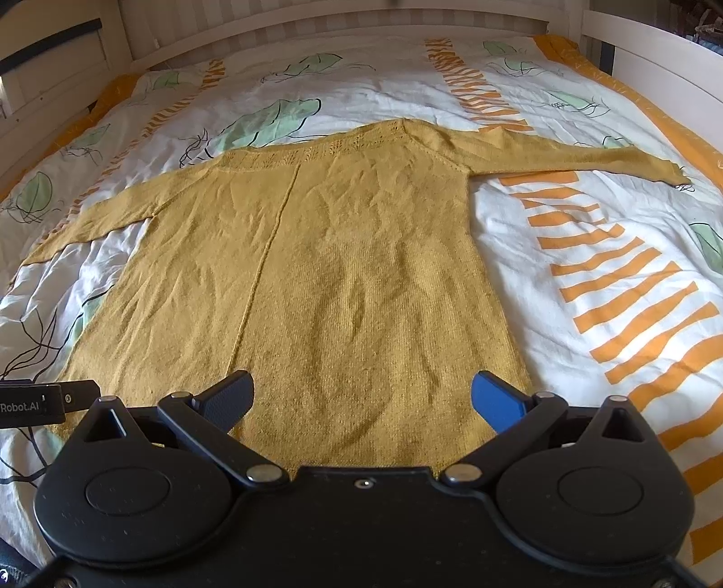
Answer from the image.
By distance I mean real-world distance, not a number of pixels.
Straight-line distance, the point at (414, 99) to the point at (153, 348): 56.9 centimetres.
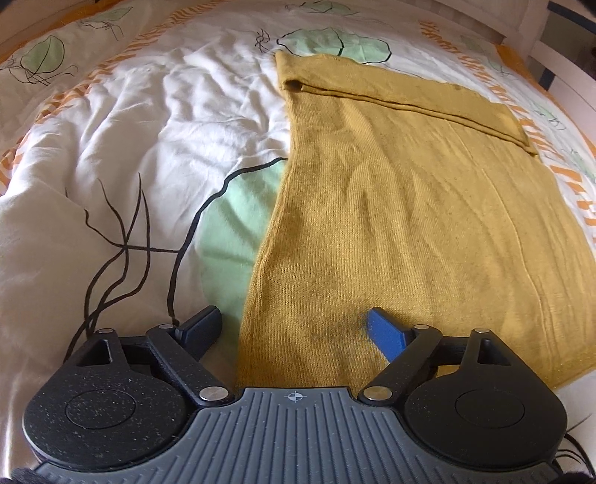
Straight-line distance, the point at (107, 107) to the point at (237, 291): 26.4 centimetres.
